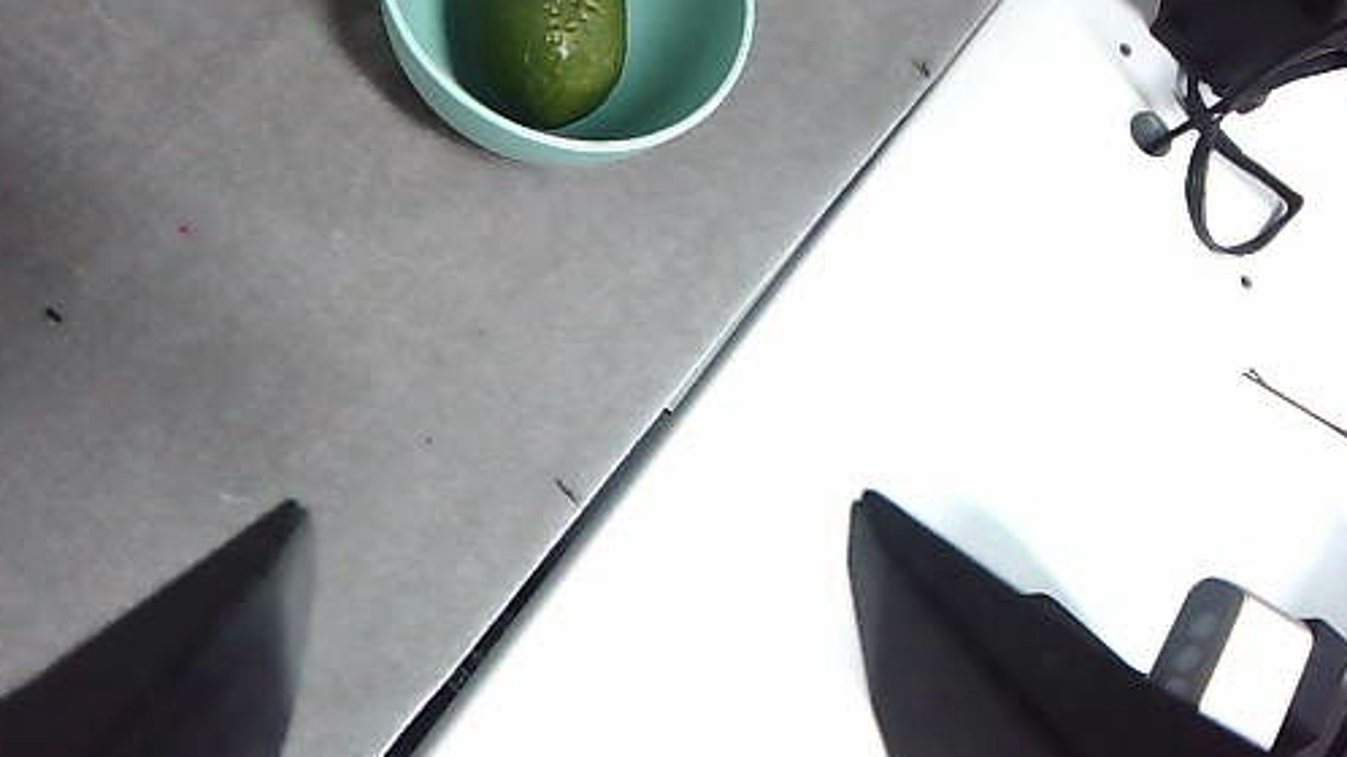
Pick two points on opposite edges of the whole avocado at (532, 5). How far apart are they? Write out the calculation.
Physical span ≈ 5.7 cm
Opposite edges: (450, 5), (626, 5)
Apparent span = 626 - 450 = 176 px
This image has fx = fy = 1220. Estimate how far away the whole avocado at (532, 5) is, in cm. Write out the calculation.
Depth = focal length · physical span / apparent span = 1220 · 5.7 / 176 = 39.5 cm
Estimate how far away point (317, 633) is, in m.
0.347
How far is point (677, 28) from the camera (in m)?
0.414
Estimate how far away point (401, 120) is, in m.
0.403
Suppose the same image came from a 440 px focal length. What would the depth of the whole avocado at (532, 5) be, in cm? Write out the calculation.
Depth = focal length · physical span / apparent span = 440 · 5.7 / 176 = 14.2 cm
